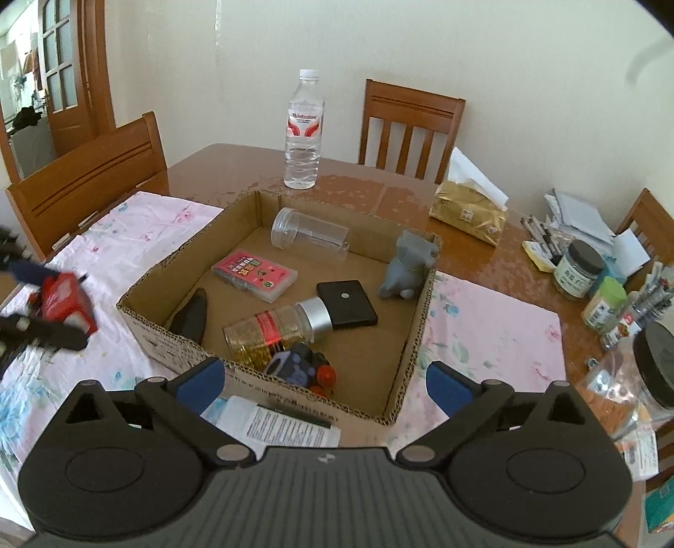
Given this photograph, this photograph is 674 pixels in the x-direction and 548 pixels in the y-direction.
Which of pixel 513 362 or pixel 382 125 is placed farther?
pixel 382 125

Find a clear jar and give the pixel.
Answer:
(309, 234)

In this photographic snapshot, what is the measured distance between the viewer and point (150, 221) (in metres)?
0.456

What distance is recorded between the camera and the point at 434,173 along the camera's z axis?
1148 millimetres

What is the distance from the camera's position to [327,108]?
1.170 metres

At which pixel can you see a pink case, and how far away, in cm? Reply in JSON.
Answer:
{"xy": [252, 269], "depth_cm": 35.0}

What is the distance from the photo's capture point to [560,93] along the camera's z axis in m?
0.770

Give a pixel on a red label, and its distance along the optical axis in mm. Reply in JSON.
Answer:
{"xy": [274, 326], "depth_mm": 258}

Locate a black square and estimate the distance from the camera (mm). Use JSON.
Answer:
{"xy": [347, 304], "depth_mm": 326}

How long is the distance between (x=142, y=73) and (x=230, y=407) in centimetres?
197.2

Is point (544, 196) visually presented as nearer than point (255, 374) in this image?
No

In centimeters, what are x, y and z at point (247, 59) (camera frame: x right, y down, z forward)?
(-35.9, -103.5, 110.0)

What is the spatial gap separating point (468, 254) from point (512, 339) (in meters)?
0.165

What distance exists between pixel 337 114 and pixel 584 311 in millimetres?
1172

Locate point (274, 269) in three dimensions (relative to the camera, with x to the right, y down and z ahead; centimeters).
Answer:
(-6.1, -2.3, 35.5)

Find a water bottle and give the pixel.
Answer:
(303, 130)

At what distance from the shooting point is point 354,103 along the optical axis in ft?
3.683

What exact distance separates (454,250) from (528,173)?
37.54 inches

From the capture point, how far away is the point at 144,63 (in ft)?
3.943

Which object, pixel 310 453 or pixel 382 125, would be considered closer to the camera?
pixel 310 453

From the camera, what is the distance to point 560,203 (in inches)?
36.14

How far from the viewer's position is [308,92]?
440mm
